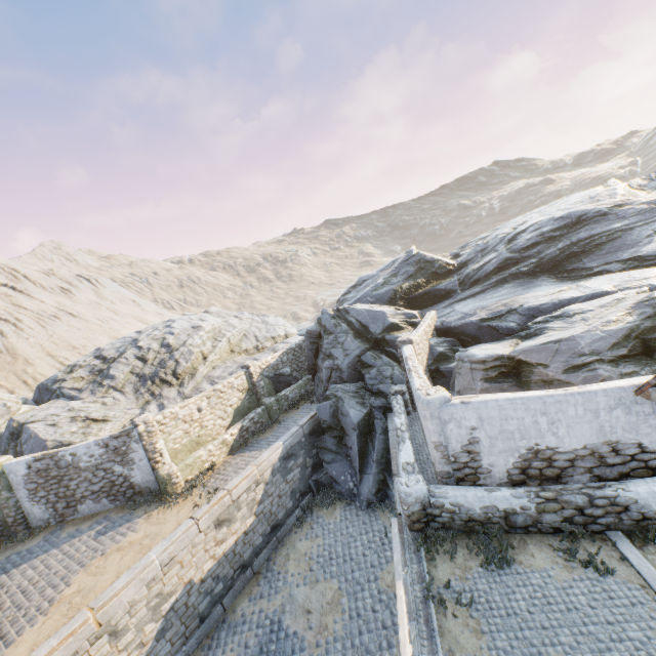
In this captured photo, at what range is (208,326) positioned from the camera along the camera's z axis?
25.5 meters

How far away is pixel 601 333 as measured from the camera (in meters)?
9.47

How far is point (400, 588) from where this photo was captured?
5684 millimetres

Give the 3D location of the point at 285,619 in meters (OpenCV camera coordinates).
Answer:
(-1.34, 9.21, 10.36)

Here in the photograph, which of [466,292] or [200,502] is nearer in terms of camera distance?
[200,502]

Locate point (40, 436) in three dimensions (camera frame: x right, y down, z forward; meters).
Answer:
(-13.44, 5.06, 15.34)

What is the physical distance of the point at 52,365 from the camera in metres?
38.5

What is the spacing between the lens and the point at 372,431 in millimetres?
14805

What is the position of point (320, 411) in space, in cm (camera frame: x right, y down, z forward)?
(-38, 411, 1612)

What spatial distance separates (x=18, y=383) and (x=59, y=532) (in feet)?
102

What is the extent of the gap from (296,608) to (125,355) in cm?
1873

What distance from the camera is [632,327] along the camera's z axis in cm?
938

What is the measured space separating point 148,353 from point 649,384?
2456 centimetres

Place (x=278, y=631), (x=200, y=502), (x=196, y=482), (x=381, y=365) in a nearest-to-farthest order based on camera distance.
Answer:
(x=278, y=631)
(x=200, y=502)
(x=196, y=482)
(x=381, y=365)

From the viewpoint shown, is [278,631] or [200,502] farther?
[200,502]

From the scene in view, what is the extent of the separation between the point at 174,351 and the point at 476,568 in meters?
20.9

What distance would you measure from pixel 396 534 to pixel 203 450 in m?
10.2

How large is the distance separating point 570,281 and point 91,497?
23.4m

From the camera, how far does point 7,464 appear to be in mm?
13031

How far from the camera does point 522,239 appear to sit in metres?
19.3

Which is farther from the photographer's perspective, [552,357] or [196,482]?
[196,482]

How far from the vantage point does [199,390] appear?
1908 cm

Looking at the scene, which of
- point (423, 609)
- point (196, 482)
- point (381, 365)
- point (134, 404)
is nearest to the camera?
point (423, 609)
